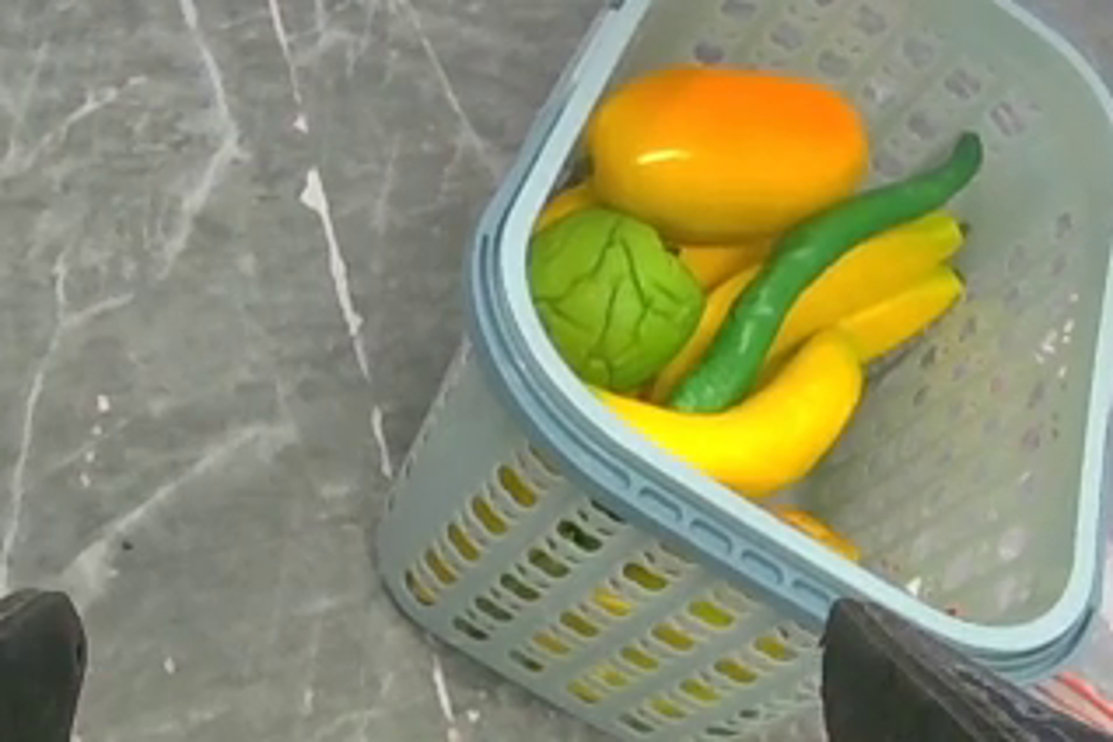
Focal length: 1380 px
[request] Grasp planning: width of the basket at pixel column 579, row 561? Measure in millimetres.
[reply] 197 mm.
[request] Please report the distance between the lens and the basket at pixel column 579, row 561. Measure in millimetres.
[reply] 390 mm.
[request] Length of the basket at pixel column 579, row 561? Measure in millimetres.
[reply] 304 mm.
